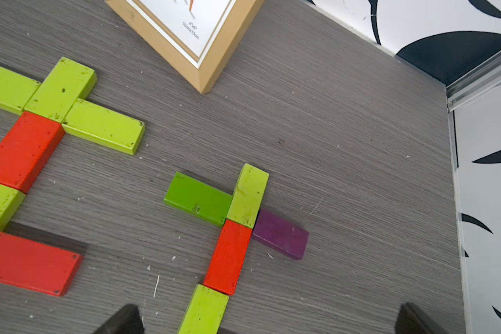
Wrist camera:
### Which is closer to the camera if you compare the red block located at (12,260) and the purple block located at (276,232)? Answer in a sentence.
Between the red block located at (12,260) and the purple block located at (276,232), the lens is nearest to the red block.

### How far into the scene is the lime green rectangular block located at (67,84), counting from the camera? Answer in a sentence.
Relative to the camera, the lime green rectangular block located at (67,84) sits at a depth of 0.244 m.

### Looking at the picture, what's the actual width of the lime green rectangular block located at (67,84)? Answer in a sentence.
A gripper closing on the lime green rectangular block located at (67,84) needs an opening of about 0.032 m.

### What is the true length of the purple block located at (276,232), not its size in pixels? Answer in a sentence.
In the real world, the longest dimension of the purple block located at (276,232) is about 0.058 m.

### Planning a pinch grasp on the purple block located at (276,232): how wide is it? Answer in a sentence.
To fit around the purple block located at (276,232), the fingers should spread 0.030 m.

